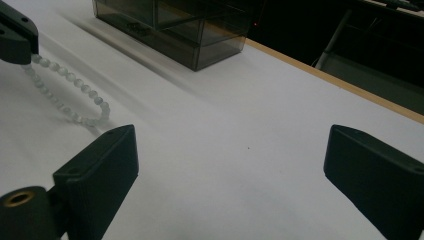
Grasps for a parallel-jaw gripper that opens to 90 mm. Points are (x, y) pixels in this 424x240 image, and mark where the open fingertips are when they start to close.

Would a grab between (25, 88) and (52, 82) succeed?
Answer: Yes

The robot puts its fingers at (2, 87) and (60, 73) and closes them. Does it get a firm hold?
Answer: Yes

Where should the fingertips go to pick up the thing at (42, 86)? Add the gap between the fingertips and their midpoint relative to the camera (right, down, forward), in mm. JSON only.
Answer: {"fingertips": [[20, 89], [56, 81]], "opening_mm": 29, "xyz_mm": [-167, -33, 209]}

